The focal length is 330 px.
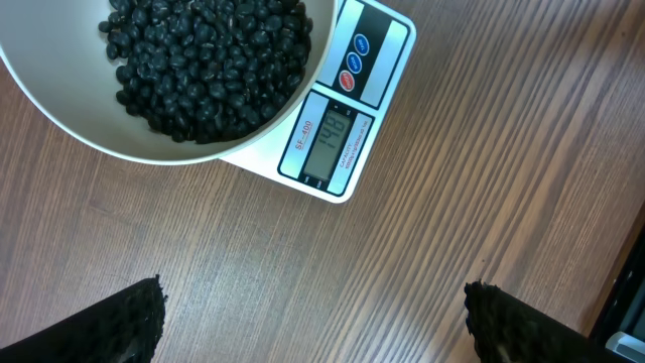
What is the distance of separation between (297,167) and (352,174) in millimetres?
43

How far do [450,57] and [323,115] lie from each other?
4.64 inches

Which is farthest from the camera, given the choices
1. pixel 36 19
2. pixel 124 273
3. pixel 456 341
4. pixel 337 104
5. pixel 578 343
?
pixel 456 341

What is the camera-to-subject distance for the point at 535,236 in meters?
0.288

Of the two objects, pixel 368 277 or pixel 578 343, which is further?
pixel 368 277

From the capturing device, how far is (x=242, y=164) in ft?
0.810

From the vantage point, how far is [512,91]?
0.272 meters

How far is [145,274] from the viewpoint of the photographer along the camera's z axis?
0.893ft

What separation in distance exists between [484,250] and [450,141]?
0.333ft

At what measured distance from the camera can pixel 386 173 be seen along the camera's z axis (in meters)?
0.275

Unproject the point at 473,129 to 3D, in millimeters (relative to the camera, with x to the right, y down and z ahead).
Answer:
(126, -45, 274)

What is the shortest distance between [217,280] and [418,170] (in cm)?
19.4

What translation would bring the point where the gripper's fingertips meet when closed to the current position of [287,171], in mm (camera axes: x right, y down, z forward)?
(-26, -42, 156)

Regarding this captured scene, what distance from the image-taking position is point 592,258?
294 mm

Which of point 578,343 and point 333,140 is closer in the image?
point 578,343

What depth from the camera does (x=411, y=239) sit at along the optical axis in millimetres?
282

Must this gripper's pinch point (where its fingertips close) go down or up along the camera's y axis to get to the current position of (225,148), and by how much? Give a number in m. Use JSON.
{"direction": "up", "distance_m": 0.052}

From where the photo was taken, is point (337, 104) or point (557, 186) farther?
point (557, 186)

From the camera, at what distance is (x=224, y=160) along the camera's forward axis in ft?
0.871

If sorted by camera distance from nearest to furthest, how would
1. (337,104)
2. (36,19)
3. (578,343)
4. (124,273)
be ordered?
(578,343) < (36,19) < (337,104) < (124,273)

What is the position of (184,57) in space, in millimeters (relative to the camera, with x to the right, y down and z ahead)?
(-85, -77, 201)

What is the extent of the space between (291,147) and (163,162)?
104mm

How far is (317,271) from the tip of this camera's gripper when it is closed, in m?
0.190

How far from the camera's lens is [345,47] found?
242 mm

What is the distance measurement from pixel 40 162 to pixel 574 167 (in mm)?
446

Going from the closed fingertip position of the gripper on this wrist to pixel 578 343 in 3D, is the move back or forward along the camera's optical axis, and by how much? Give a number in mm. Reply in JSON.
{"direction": "back", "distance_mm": 33}

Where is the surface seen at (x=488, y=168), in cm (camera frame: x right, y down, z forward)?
(14.1, -1.2, 27.9)
